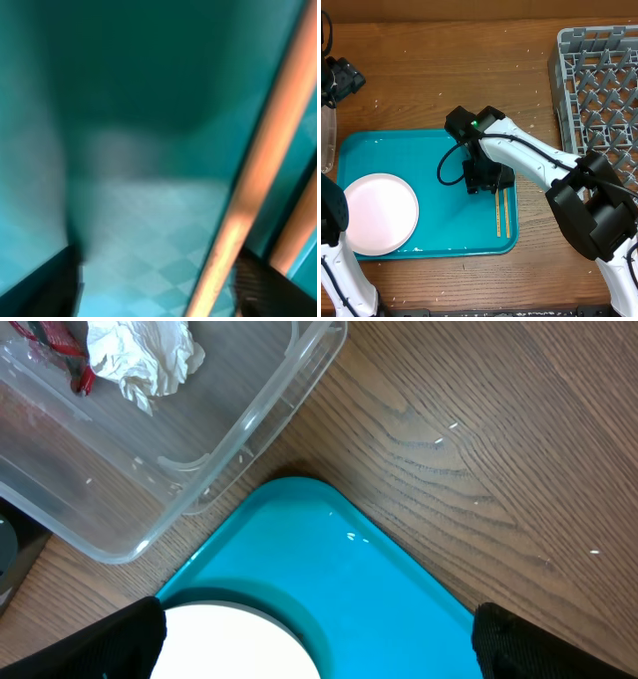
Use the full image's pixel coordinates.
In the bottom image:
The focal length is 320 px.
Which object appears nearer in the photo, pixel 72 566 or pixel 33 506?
pixel 33 506

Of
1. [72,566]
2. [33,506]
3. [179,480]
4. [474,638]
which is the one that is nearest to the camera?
[474,638]

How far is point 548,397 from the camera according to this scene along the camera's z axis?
23.6 cm

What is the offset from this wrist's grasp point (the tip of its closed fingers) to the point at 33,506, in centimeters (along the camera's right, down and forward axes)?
(-13.6, -3.1, 5.7)

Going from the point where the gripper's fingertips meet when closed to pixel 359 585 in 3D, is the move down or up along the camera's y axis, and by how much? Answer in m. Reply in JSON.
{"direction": "down", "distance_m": 0.038}

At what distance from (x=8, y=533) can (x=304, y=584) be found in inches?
8.41

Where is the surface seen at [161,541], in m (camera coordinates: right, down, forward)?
(-0.134, 0.034, 0.269)

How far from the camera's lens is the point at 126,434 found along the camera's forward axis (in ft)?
0.807

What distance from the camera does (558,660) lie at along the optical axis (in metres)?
0.063

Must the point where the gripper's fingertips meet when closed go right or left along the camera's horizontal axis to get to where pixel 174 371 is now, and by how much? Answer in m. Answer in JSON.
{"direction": "left", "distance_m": 0.091}

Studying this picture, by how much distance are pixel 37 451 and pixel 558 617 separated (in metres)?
0.455

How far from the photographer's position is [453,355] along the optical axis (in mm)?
229

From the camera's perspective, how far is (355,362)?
0.760 feet

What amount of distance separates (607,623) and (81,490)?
0.462 metres

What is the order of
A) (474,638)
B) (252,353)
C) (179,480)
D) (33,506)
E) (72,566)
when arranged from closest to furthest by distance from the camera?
1. (474,638)
2. (33,506)
3. (252,353)
4. (179,480)
5. (72,566)

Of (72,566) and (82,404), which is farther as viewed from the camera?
(72,566)

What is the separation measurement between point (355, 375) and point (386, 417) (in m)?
0.038

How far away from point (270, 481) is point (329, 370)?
0.093m

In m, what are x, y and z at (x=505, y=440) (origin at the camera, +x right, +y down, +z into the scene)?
(0.140, -0.046, 0.244)

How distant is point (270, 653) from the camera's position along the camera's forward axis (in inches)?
10.92

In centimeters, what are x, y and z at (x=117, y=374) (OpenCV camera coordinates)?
(-12.2, -7.7, 19.3)

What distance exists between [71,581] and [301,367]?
0.268m

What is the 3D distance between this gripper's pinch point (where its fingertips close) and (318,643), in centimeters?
21.7

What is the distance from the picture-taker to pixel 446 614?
0.280 meters

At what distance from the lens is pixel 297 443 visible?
0.247 metres

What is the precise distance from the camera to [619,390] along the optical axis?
23.3 centimetres

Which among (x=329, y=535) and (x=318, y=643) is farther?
(x=318, y=643)
